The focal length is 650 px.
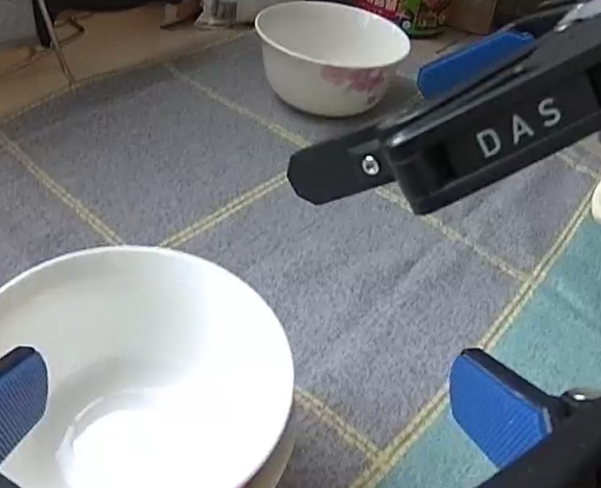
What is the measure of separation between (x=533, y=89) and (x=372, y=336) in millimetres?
192

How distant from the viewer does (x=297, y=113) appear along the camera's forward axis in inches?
17.87

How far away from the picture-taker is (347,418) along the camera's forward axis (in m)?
0.27

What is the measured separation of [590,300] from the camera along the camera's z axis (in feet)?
1.14

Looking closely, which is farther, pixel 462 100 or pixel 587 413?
pixel 462 100

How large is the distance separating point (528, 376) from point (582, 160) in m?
0.23

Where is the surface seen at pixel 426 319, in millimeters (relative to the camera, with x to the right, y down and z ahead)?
(64, 38, 322)

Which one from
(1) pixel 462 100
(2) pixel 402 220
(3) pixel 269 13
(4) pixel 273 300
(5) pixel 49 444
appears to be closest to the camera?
(1) pixel 462 100

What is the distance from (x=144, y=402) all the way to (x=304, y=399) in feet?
0.25

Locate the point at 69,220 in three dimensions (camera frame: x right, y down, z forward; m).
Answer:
(-0.126, -0.012, 0.339)

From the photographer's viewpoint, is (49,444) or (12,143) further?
(12,143)

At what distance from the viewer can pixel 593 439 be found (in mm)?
87

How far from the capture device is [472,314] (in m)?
0.33

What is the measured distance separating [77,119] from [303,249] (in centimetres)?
18.5

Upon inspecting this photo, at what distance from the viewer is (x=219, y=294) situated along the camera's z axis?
22.5 cm

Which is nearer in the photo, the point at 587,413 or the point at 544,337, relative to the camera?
the point at 587,413

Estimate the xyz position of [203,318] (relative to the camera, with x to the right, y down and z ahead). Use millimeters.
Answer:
(-34, 27, 228)

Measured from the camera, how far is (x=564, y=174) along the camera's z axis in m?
0.44

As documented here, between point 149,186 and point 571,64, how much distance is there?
0.28 m

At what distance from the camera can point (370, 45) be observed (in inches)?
18.95

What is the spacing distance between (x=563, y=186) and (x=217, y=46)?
11.75 inches

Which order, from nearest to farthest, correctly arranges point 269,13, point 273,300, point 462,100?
point 462,100, point 273,300, point 269,13

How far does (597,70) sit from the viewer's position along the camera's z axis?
0.13m
